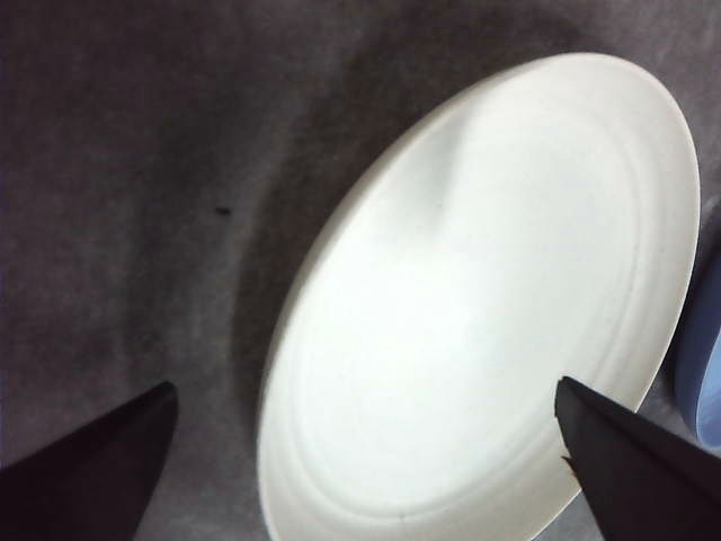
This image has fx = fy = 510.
**what's the gap in depth from the spot at (217, 319) to the spot at (332, 461)
Give it in inches. Digits only.**
1.3

**Which object, the spot at (308, 364) or the spot at (497, 433), has more distance to the camera?**
spot at (497, 433)

**The spot at (35, 118) or the spot at (534, 103), which one's closer?**
spot at (35, 118)

**Is the spot at (640, 37) less than 6 inches away from where the picture was taken?**
no

**how far the spot at (497, 433) from the spot at (308, 364)
Give it in inches. Digits only.**
4.5

**How far does the spot at (35, 118) sit from the spot at (217, 319)? Give it in inches. Digits only.**
2.5

